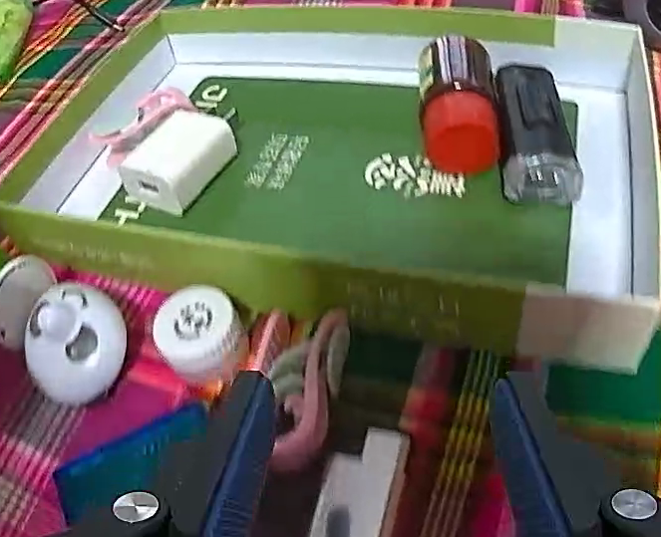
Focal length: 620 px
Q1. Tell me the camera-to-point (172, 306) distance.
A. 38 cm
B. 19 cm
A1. B

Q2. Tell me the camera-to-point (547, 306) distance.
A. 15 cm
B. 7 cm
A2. A

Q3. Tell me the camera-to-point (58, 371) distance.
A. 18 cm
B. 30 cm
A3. A

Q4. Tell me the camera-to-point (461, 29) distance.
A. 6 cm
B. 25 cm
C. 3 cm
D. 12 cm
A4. B

